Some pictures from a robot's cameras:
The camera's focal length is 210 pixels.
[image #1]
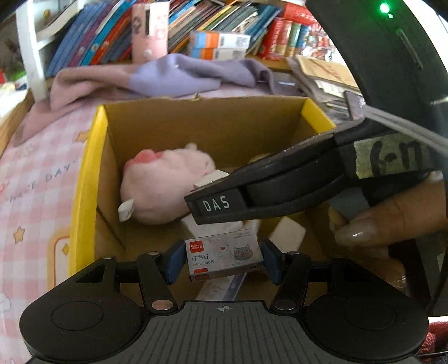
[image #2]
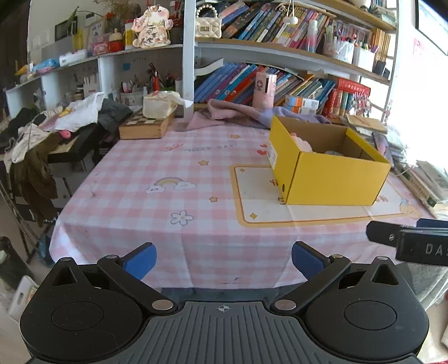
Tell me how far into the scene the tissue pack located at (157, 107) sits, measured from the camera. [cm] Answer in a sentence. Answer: From the lens, the tissue pack located at (157, 107) is about 60.1 cm away.
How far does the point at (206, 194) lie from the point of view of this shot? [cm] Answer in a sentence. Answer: The camera's distance to the point at (206, 194) comes out to 41.3 cm.
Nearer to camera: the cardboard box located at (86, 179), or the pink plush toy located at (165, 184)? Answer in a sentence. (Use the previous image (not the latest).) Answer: In the depth comparison of the cardboard box located at (86, 179) and the pink plush toy located at (165, 184), the closer one is the cardboard box.
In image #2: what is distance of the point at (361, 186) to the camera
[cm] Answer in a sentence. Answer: Measured from the camera, the point at (361, 186) is 37.1 cm away.
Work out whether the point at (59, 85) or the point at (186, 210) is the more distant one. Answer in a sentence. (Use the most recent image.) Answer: Given the point at (59, 85) and the point at (186, 210), the farther one from the lens is the point at (59, 85).
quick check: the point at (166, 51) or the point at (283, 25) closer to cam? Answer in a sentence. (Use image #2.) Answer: Between the point at (166, 51) and the point at (283, 25), the one that comes first in depth is the point at (283, 25).
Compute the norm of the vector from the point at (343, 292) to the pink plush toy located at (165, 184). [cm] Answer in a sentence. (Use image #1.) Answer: The distance from the point at (343, 292) to the pink plush toy located at (165, 184) is 15.6 cm.
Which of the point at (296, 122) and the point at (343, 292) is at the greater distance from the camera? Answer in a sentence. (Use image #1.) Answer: Of the point at (296, 122) and the point at (343, 292), the more remote from the camera is the point at (296, 122).
